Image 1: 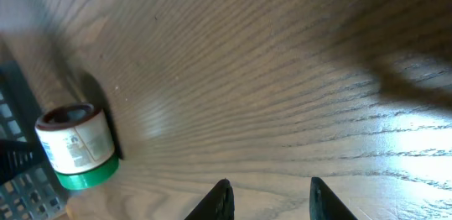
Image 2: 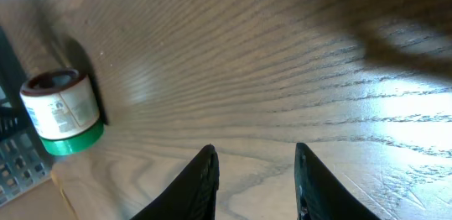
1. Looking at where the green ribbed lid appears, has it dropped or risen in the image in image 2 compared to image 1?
risen
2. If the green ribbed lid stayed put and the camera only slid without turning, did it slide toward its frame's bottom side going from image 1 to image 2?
yes
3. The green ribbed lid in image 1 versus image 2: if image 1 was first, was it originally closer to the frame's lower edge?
yes
